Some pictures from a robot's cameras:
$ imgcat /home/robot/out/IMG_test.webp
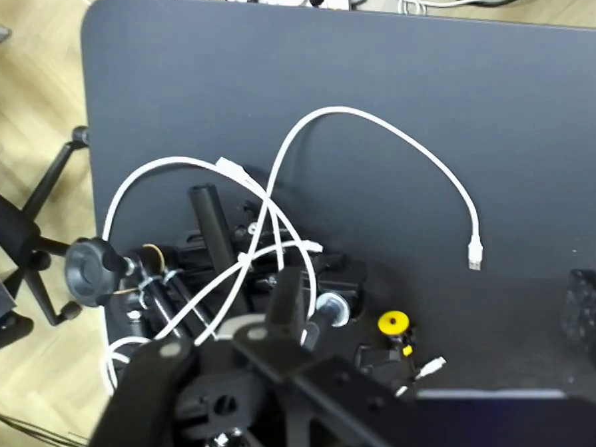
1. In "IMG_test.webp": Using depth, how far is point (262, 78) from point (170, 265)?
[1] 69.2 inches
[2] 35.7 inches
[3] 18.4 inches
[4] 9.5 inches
4
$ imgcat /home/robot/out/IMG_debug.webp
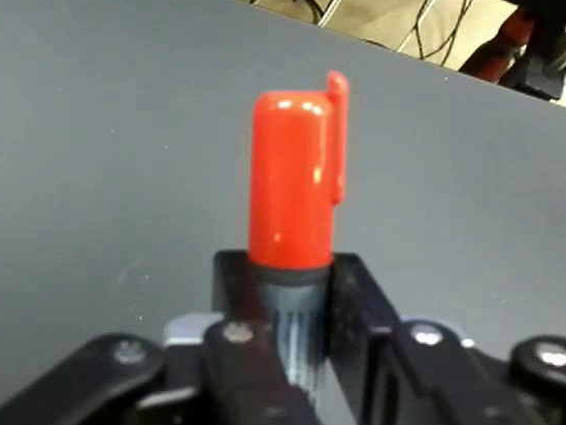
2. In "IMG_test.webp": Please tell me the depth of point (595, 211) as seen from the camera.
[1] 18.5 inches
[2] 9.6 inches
1
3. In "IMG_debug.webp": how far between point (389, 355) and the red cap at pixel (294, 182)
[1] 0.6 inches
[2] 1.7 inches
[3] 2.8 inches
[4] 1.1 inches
2
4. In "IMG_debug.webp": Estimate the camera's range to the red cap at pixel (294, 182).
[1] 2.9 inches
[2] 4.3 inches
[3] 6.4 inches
3
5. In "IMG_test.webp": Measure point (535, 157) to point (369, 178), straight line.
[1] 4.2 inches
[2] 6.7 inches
2
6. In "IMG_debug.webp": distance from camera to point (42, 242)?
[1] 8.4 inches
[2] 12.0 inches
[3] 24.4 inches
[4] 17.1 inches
2
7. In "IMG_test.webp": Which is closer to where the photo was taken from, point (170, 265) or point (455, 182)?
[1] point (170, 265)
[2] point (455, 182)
2
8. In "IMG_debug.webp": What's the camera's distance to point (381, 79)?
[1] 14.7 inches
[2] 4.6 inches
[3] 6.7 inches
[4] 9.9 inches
1
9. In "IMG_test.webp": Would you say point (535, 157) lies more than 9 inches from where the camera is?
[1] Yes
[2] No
1
